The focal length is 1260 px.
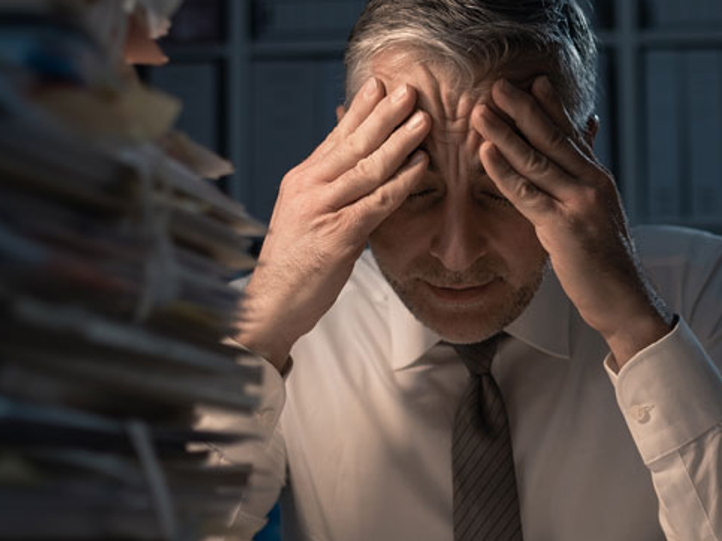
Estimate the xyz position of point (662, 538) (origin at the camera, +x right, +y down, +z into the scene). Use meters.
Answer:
(0.42, 0.37, 1.72)

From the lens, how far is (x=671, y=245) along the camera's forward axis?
2.03 m

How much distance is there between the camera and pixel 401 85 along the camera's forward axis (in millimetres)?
1443

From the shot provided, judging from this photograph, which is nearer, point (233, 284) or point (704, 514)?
point (233, 284)

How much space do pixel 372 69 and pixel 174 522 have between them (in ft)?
3.56

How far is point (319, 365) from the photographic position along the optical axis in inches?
77.0

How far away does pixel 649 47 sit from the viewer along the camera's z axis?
10.2 ft

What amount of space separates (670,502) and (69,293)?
33.5 inches

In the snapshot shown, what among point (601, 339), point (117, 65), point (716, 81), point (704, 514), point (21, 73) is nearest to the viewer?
point (21, 73)

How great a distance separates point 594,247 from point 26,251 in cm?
96

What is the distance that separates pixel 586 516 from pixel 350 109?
672 millimetres

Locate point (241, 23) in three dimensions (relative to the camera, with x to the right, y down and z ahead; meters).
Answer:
(-0.30, -0.63, 3.21)

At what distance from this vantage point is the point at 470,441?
1.68m

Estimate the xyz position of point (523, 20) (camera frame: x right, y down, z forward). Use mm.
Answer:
(198, -305, 1511)

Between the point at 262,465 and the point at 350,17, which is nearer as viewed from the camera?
the point at 262,465

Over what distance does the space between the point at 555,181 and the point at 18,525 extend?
98cm

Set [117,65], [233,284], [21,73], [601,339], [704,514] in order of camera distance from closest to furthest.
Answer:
[21,73]
[117,65]
[233,284]
[704,514]
[601,339]

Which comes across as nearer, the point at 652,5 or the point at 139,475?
the point at 139,475

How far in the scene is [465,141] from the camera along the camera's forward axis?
1408mm

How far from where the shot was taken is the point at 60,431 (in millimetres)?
461

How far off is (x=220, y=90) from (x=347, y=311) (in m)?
1.38

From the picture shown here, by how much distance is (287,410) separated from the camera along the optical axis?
6.42 ft

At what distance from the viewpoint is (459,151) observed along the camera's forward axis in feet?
4.63
